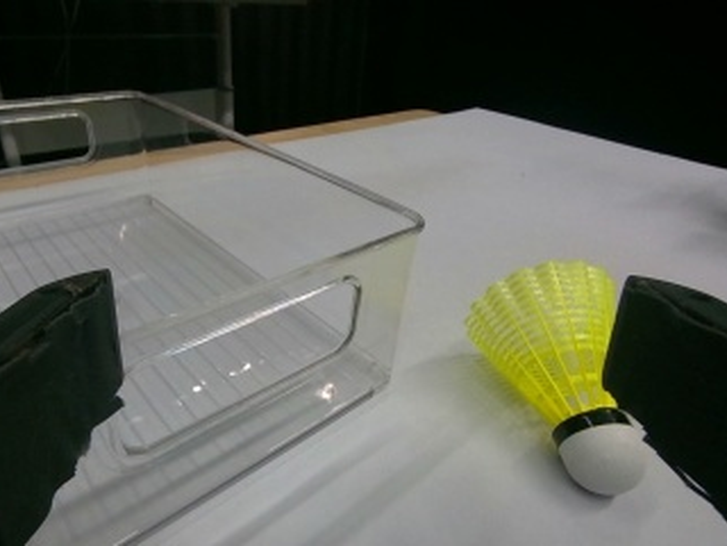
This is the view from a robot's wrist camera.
Looking at this photo, what's the depth of point (126, 160) (cm)? A rough figure will do. Answer in a sentence.
The image puts point (126, 160) at a depth of 35 cm.
Measure point (157, 51) to point (448, 426), straight line. Measure in cm. A rough figure will do. Answer in a sentence.
Point (157, 51) and point (448, 426) are 185 cm apart.
How far back from the lens is point (53, 210) (cm)? A rough figure will do. Answer in a sentence.
From where the picture was taken, point (53, 210) is about 32 cm away.
